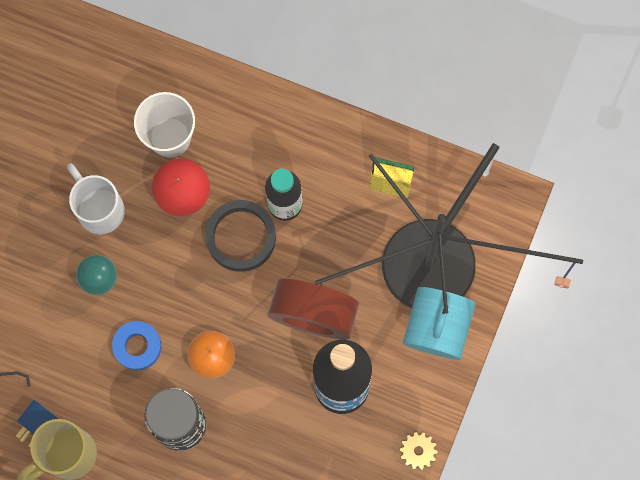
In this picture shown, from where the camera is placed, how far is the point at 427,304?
7.197ft

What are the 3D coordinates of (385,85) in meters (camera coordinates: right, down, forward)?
(0.131, -0.308, 3.378)

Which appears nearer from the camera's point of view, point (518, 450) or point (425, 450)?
point (425, 450)

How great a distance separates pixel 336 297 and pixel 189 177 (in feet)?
0.94

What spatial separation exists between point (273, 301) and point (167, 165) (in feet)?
0.86

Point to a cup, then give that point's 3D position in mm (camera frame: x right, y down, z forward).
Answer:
[165, 123], at (-221, -167, 2427)

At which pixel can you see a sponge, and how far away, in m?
(395, 174), 2.267 m

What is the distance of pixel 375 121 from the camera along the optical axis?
2.43m

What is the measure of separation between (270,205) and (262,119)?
15.4cm

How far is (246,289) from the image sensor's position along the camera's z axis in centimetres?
237.9

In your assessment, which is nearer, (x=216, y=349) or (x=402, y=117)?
(x=216, y=349)

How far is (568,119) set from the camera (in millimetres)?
3360

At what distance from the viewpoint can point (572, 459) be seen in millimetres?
3220

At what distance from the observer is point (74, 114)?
2435 millimetres

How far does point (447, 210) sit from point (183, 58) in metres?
0.44

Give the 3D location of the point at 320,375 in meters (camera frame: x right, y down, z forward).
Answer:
(0.001, 0.172, 2.147)

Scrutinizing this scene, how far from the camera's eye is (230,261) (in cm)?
236.3

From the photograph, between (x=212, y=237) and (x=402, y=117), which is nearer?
(x=212, y=237)

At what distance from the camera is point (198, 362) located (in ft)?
7.56
